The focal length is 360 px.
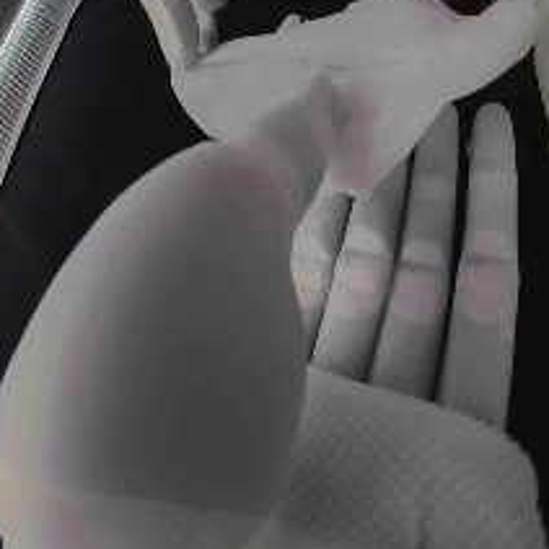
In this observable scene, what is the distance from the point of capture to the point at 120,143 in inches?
35.91

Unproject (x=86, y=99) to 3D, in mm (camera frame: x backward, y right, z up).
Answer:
(-1012, -641, 464)

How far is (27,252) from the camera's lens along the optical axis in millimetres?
1007

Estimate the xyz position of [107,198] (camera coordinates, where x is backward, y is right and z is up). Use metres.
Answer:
(-0.899, -0.470, 0.162)

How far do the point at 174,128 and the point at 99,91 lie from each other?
39.2 cm

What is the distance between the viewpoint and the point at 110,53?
100.8 centimetres

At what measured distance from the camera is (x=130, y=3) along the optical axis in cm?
101.1

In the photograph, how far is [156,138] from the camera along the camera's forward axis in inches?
33.91

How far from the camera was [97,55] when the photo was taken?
1.035m

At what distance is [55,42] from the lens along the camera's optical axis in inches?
45.35

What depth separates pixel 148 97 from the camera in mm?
898

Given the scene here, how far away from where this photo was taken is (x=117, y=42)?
1.004m

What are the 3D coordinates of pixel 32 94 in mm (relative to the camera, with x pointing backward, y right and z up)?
(-1139, -1007, 569)
